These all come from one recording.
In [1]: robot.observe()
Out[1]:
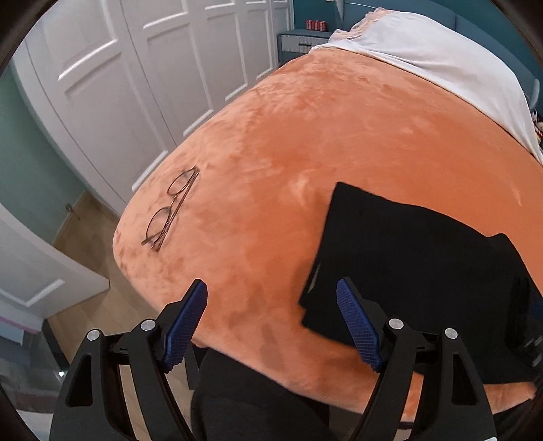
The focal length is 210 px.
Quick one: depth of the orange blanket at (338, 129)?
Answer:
Approximately 34.0 centimetres
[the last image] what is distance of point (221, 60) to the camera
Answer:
Approximately 89.7 centimetres
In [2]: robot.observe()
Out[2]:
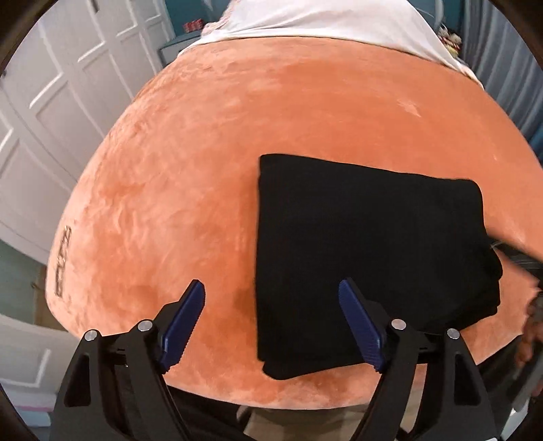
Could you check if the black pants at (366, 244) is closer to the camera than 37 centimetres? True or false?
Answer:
True
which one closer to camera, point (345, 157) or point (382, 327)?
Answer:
Point (382, 327)
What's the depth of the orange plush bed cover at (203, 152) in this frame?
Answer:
Approximately 31.2 centimetres
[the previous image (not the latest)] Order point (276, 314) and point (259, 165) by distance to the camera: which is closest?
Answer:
Point (276, 314)
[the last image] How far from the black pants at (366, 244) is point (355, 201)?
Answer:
Approximately 5.6 centimetres
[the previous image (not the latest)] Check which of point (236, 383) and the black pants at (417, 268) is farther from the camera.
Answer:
The black pants at (417, 268)
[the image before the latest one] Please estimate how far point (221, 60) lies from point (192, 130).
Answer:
Approximately 47.6 centimetres
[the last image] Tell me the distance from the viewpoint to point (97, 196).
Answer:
Approximately 29.3 centimetres
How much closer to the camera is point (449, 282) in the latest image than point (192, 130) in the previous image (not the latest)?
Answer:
81.8 centimetres
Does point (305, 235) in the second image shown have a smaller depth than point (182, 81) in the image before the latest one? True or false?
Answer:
True
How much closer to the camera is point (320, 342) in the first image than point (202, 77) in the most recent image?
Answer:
29.3 centimetres
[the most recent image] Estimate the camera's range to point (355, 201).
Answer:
Approximately 23.8 centimetres
